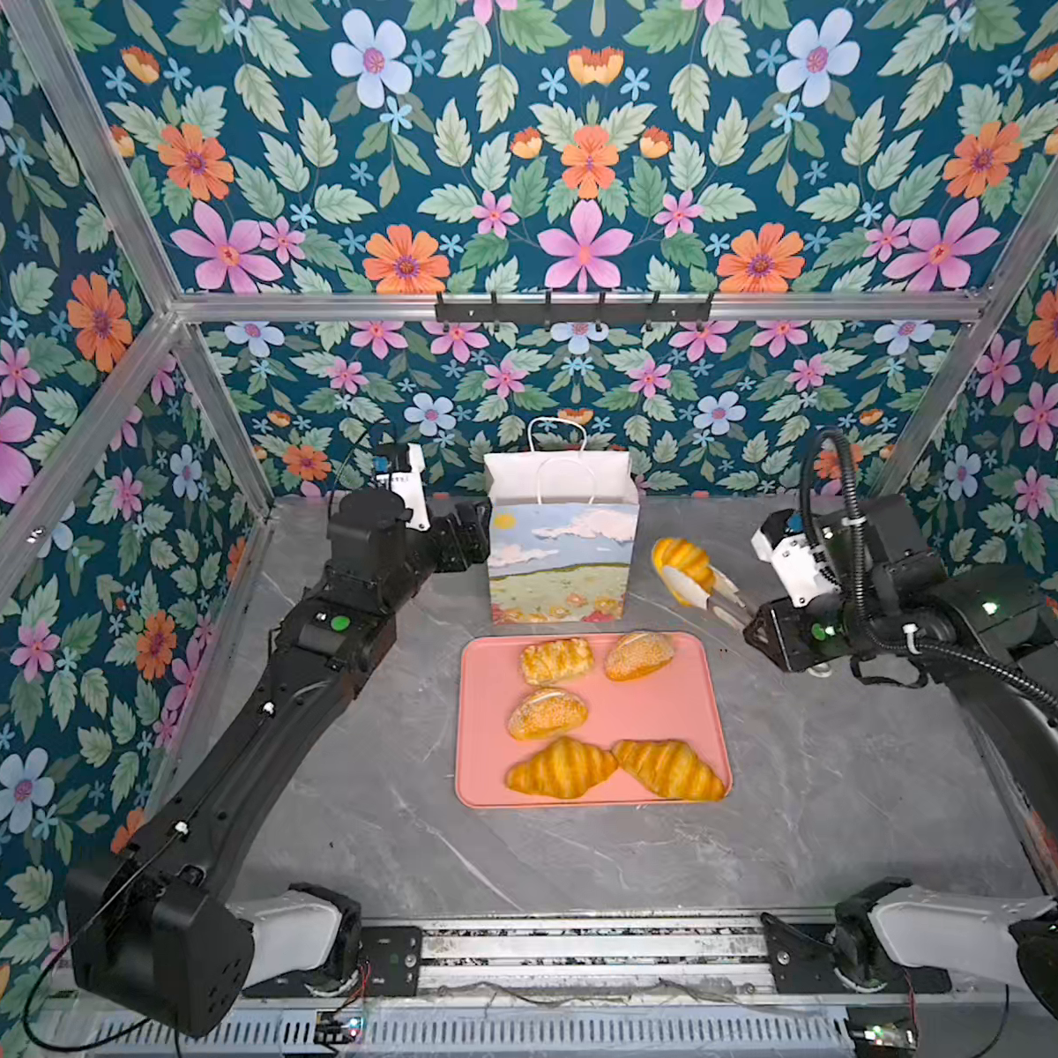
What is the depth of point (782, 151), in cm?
79.8
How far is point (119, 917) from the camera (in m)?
0.442
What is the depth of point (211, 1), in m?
0.688
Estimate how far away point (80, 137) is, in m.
0.770
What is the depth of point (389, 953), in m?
0.761
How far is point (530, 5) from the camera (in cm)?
68.6
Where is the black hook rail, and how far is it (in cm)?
(548, 309), 92.2 cm
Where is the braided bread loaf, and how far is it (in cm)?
(544, 663), 96.3 cm
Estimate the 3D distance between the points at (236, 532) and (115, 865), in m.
0.896
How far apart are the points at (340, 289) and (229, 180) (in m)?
0.182
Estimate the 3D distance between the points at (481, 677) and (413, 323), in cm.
55.3
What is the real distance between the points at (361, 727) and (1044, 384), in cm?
107.0
